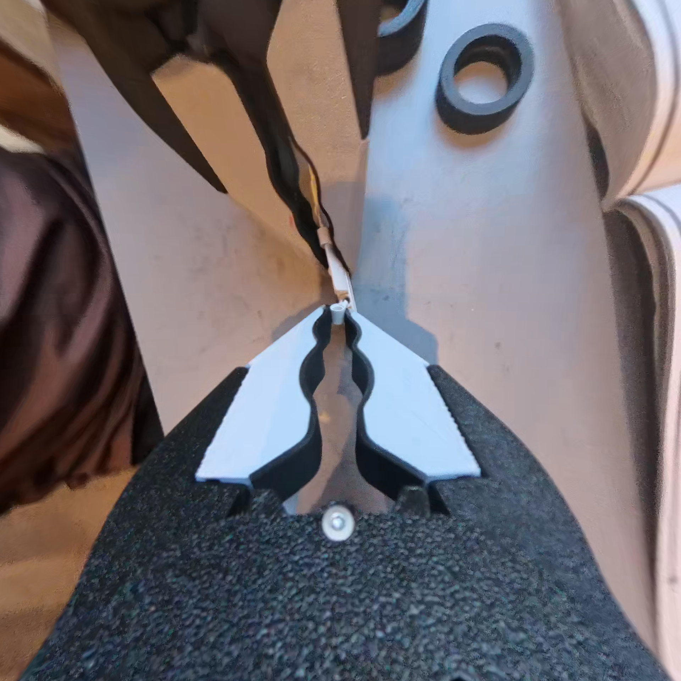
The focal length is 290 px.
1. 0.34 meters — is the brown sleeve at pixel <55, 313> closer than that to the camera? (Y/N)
Y
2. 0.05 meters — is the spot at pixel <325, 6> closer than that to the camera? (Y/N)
N
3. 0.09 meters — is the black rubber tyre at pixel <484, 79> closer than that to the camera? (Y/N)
N
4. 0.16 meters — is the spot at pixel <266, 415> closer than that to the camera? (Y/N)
Y
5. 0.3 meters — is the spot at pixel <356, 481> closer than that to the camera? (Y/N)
Y
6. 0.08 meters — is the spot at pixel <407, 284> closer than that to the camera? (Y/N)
N
